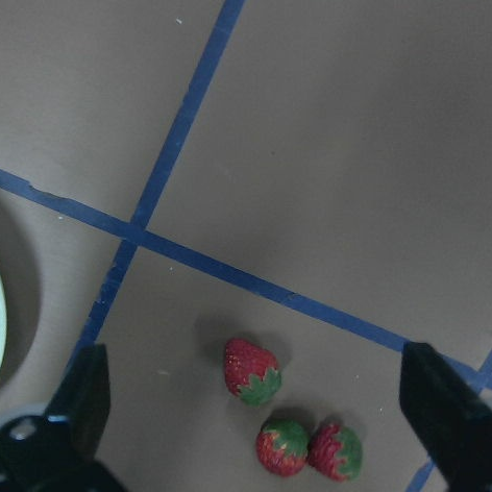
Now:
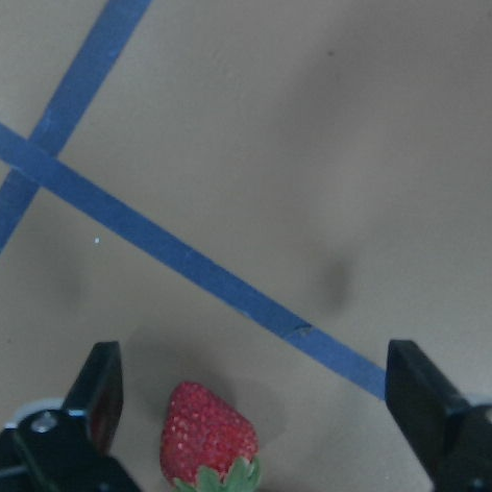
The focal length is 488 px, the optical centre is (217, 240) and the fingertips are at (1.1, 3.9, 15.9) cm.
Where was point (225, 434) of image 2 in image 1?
[258, 357]
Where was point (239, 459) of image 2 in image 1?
[269, 368]
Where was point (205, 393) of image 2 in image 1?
[244, 341]
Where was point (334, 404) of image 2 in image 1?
[317, 337]
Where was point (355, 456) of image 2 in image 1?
[336, 366]
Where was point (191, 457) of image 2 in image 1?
[243, 371]
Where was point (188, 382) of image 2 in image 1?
[233, 337]
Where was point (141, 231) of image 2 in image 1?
[194, 259]
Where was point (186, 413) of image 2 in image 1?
[235, 352]
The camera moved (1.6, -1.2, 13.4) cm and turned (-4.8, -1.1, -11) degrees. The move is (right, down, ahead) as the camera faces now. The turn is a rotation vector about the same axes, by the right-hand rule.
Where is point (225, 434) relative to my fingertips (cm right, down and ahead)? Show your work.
Same point in image 1: (258, 357)
Lens distortion: small
Corrected for the turn = (258, 357) rotated by (4.8, 1.1, 11) degrees = (248, 321)
Disparity in y = 321 − 434 = -113 px
Pixels from centre = 321 − 240 = 81 px
Depth = (focal length × move down − pixels from centre × move ahead) ÷ disparity = (488 × (-1.2) − 81 × 13.4) ÷ (-113) = (-585.6 − 1085.4) ÷ (-113) = -1671 ÷ (-113) = 14.8 cm
Right of the camera = (x − centre x) × depth ÷ focal length = (225 − 217) × 14.8 ÷ 488 = 0.2 cm
Down from the camera = (y − centre y) × depth ÷ focal length = (434 − 240) × 14.8 ÷ 488 = 5.9 cm
From the fingertips = (right, down, depth) − fingertips = (0.2, 5.9, 14.8) − (1.1, 3.9, 15.9) = (-0.9, 2.0, -1.1) cm
Between the fingers? maybe
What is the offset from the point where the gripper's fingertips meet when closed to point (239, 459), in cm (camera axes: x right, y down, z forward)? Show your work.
Same point in image 1: (269, 368)
Lens distortion: small
Corrected for the turn = (269, 368) rotated by (4.8, 1.1, 11) degrees = (256, 334)
Disparity in y = 334 − 459 = -125 px
Pixels from centre = 334 − 240 = 94 px
Depth = (focal length × move down − pixels from centre × move ahead) ÷ disparity = (488 × (-1.2) − 94 × 13.4) ÷ (-125) = (-585.6 − 1259.6) ÷ (-125) = -1845.2 ÷ (-125) = 14.8 cm
Right of the camera = (x − centre x) × depth ÷ focal length = (239 − 217) × 14.8 ÷ 488 = 0.7 cm
Down from the camera = (y − centre y) × depth ÷ focal length = (459 − 240) × 14.8 ÷ 488 = 6.6 cm
From the fingertips = (right, down, depth) − fingertips = (0.7, 6.6, 14.8) − (1.1, 3.9, 15.9) = (-0.4, 2.7, -1.1) cm
Between the fingers? no
